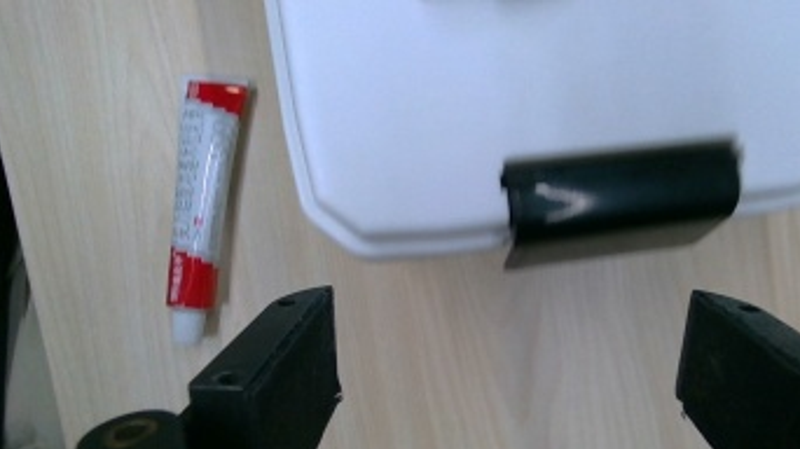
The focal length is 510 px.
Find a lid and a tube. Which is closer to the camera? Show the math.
Lid: at (571, 94), depth: about 13.8 cm
Tube: at (202, 204), depth: about 24.5 cm
Comparison: 13.8 < 24.5
Answer: lid
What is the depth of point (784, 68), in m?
0.15
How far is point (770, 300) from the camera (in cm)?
30.8
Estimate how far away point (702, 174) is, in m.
0.14
